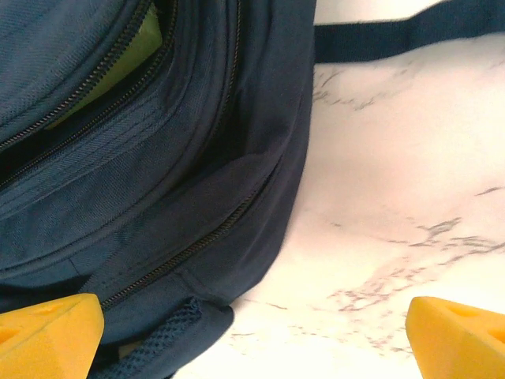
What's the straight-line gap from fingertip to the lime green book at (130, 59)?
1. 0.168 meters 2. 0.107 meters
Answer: 2.
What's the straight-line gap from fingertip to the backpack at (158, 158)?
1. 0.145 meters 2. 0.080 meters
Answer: 2.
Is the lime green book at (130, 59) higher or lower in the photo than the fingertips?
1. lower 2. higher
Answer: 2.
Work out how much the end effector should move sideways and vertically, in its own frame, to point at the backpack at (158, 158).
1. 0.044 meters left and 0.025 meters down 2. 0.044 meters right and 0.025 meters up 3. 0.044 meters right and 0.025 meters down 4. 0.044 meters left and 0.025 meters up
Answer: 4.
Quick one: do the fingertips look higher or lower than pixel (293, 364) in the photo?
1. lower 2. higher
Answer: 2.
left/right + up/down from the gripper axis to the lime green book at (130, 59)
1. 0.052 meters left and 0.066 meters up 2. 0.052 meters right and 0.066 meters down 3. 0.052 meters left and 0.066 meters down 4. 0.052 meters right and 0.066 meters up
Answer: 1.
